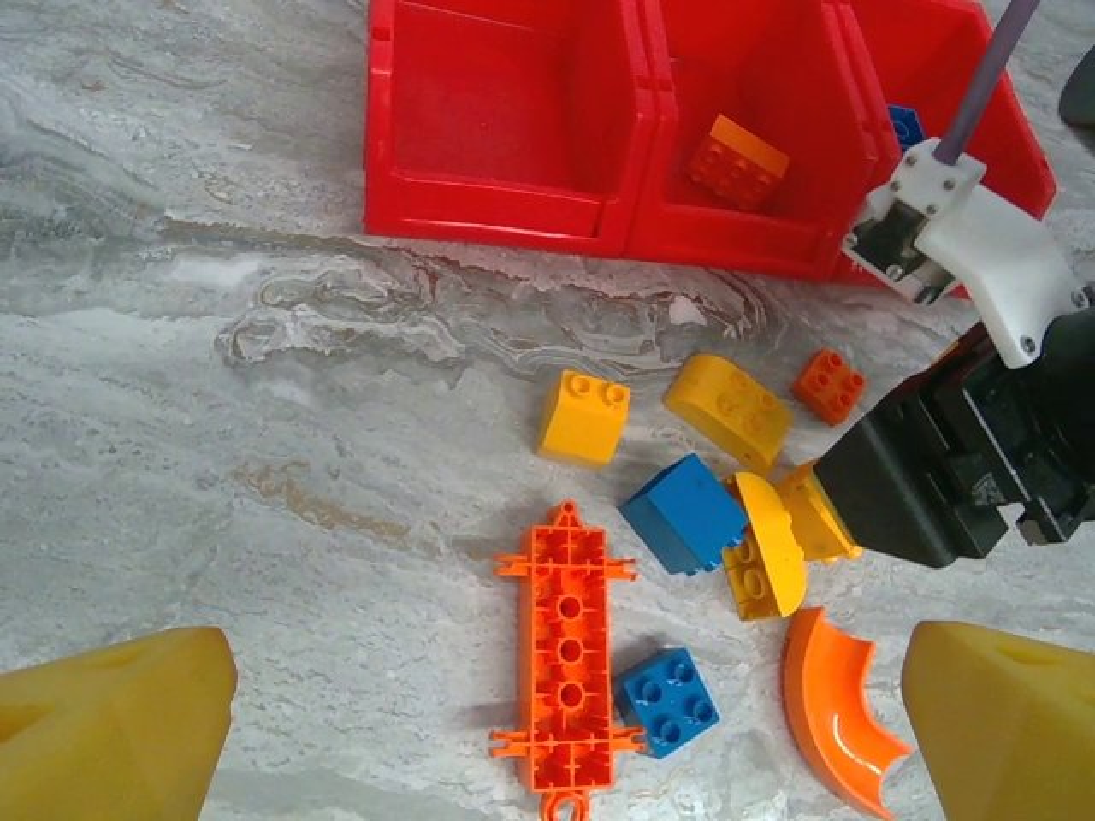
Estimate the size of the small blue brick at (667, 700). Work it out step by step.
Real span ≈ 3.5 cm
Endpoints: (626, 724), (702, 680)
Apparent span = √((702 − 626)² + (724 − 680)²) = 88 px
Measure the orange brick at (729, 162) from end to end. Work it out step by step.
Real span ≈ 4.6 cm
Endpoints: (703, 146), (772, 190)
Apparent span = √((772 − 703)² + (190 − 146)²) = 82 px
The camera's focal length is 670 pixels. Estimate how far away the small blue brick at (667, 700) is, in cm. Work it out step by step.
Distance = focal length × real span / apparent span = 670 × 3.5 / 88 = 26.6 cm
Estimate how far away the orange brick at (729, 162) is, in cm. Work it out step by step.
Distance = focal length × real span / apparent span = 670 × 4.6 / 82 = 37.6 cm
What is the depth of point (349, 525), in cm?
27.0
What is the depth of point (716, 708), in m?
0.289
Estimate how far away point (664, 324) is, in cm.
35.1
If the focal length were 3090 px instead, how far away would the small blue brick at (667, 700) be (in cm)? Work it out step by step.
Distance = focal length × real span / apparent span = 3090 × 3.5 / 88 = 122.9 cm
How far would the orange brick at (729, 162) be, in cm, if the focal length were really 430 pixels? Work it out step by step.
Distance = focal length × real span / apparent span = 430 × 4.6 / 82 = 24.1 cm
